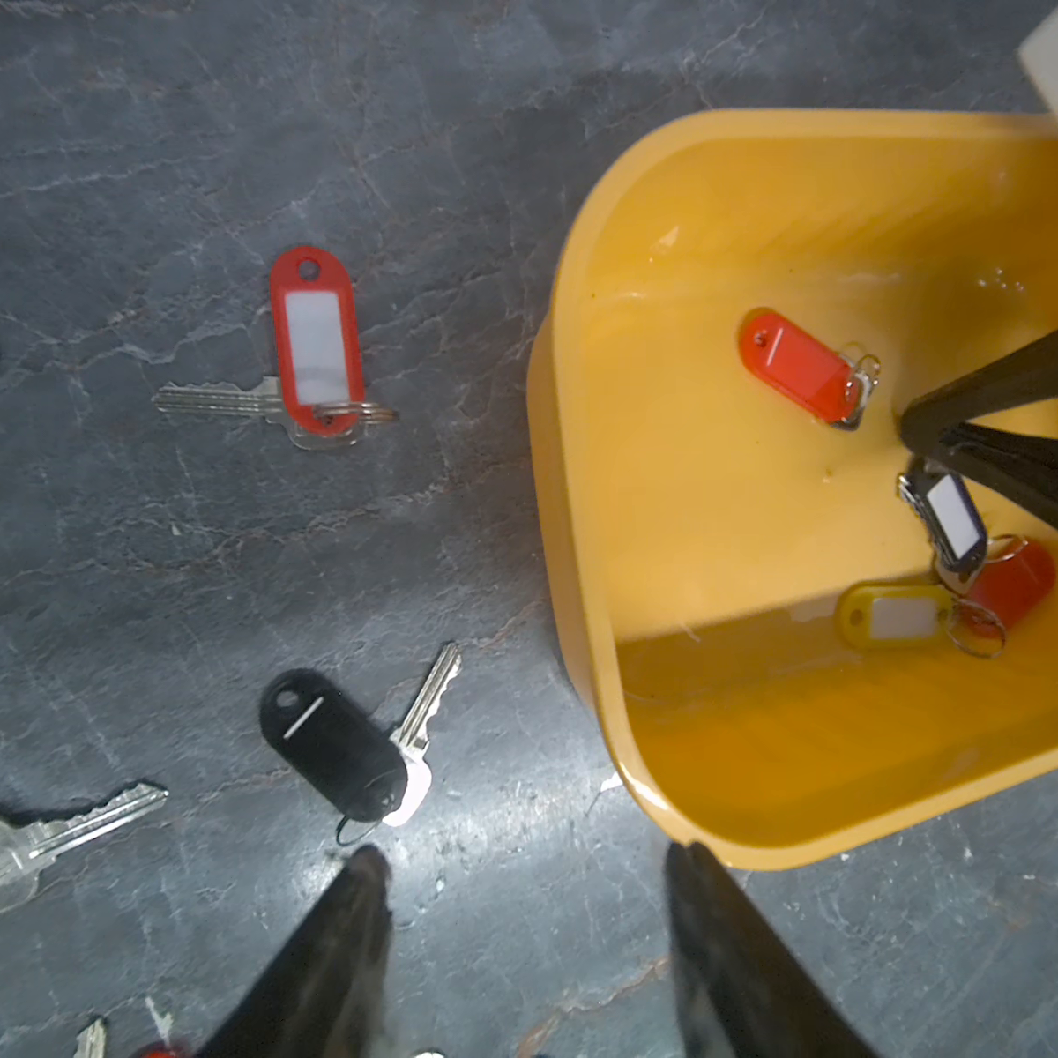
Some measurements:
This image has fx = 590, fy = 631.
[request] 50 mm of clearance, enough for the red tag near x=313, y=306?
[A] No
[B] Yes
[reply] [B] Yes
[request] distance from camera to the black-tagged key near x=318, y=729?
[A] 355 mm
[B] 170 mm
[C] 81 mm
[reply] [B] 170 mm
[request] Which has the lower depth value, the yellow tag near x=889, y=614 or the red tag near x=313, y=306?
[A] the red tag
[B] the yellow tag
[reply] [A] the red tag
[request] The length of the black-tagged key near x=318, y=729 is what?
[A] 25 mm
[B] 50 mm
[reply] [B] 50 mm
